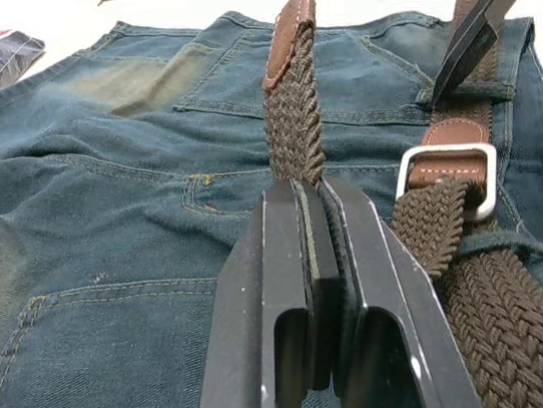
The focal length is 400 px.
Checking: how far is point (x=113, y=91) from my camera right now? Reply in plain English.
Somewhere near 39.6 cm.
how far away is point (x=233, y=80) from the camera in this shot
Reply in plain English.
About 36.8 cm from the camera.
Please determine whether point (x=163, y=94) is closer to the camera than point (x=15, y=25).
yes
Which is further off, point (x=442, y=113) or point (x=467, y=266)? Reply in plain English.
I think point (x=442, y=113).
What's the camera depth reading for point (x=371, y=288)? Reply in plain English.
Around 6.0 cm.
